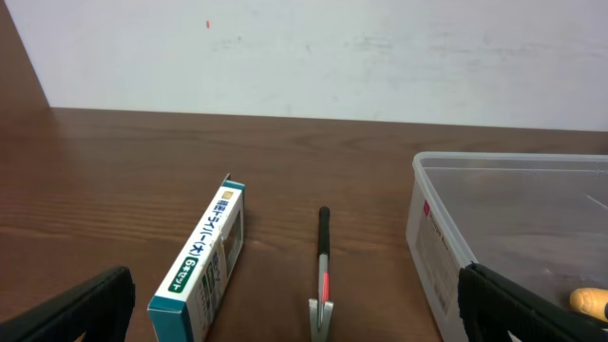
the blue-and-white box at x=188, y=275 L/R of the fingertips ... left
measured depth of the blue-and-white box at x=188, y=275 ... 8.0 inches
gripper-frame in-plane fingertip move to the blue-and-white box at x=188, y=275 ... 3.0 inches to the left, 3.1 inches down
